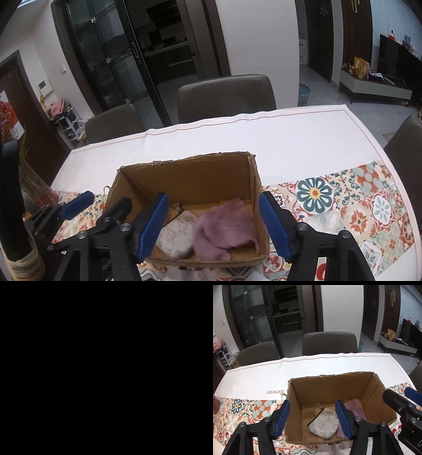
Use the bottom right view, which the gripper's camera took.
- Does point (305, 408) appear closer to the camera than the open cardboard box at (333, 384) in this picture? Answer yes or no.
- no
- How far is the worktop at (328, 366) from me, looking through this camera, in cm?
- approximately 48.4 cm
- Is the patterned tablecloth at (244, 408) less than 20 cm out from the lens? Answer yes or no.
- no
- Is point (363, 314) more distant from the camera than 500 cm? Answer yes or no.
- no
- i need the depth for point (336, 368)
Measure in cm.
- approximately 46.7 cm
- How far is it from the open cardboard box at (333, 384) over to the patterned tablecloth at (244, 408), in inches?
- approximately 16.6 in
